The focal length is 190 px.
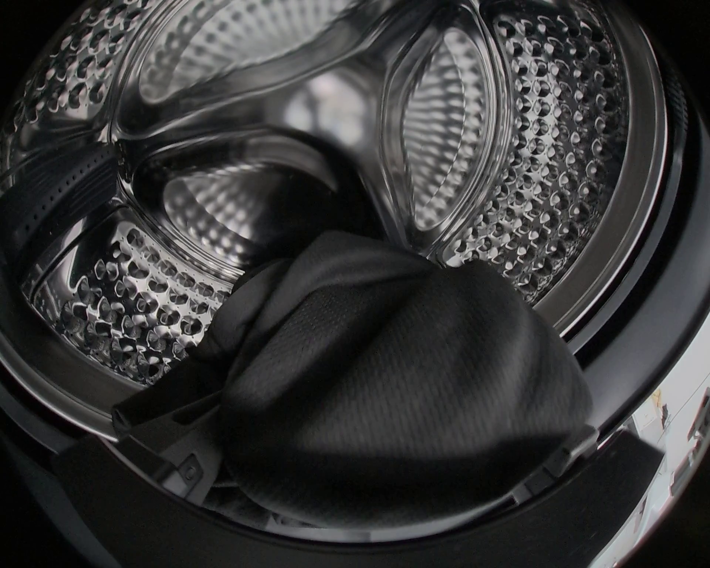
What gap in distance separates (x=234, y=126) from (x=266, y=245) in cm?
14.7

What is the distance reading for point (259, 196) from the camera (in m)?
0.191

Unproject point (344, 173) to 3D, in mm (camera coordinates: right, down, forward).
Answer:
(-11, -116, 185)

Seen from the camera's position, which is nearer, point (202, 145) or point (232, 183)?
point (202, 145)

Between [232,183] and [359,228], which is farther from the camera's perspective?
[359,228]

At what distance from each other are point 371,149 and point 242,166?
5.24 inches

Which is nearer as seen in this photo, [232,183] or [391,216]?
[232,183]

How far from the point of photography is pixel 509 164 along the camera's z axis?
212 mm

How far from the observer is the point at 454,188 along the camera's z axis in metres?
0.262

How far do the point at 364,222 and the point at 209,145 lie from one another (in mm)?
194

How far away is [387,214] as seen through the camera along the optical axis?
237 millimetres

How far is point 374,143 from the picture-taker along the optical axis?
0.544 ft

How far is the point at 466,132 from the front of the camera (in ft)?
0.684

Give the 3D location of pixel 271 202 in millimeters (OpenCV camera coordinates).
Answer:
(-95, -93, 200)

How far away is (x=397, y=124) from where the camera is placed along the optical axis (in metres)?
0.158

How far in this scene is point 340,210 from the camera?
220mm

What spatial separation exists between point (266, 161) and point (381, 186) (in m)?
0.128

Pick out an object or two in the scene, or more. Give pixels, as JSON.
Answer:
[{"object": "dark garment", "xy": [399, 384]}]
